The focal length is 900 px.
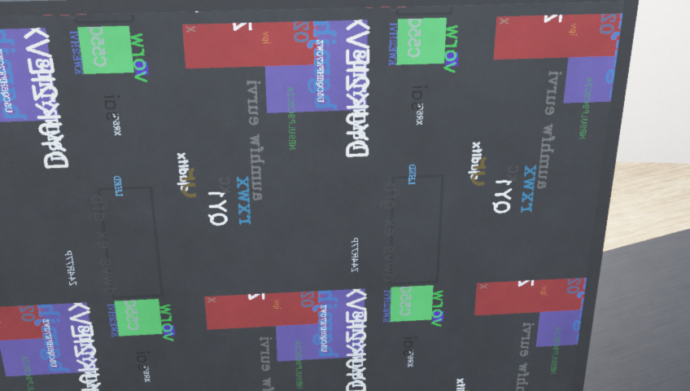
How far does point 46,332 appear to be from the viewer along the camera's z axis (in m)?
0.581

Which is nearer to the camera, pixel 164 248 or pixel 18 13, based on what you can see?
pixel 18 13

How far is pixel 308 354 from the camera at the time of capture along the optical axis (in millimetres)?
608

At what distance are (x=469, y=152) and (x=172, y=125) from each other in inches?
7.12

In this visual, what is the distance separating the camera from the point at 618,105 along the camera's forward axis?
54.8 centimetres

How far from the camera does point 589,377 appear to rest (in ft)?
2.681

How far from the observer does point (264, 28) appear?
0.507 m

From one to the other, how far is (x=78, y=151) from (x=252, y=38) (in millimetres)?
124

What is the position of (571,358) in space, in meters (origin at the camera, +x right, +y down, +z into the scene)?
(0.159, 0.114, 0.629)

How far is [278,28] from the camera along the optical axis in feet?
1.666

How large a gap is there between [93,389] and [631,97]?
2.507 meters

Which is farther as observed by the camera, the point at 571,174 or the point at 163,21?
the point at 571,174

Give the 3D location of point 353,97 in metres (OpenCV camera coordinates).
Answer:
(0.005, -0.058, 0.530)

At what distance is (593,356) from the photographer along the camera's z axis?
0.846 meters

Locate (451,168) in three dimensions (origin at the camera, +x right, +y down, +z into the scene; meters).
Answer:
(0.066, -0.017, 0.556)

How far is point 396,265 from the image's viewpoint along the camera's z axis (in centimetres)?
58.3

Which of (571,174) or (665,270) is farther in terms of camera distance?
(665,270)

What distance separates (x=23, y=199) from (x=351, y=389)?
253mm

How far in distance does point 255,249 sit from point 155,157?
0.285 feet

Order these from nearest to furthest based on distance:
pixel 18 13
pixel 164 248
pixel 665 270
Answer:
pixel 18 13
pixel 164 248
pixel 665 270

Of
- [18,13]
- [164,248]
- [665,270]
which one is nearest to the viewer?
[18,13]

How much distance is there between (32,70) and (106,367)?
0.680ft

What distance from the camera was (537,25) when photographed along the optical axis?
521 mm
